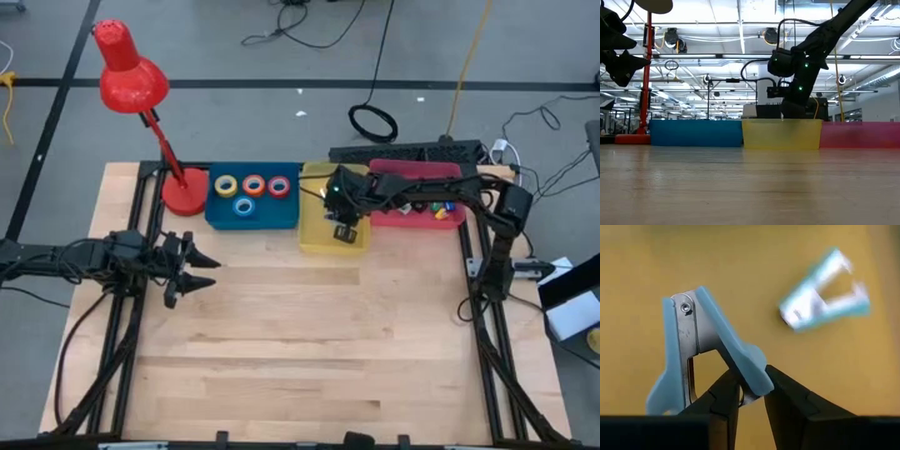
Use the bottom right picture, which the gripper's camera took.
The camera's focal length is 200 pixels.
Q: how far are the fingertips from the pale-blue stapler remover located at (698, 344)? 3.6 centimeters away.
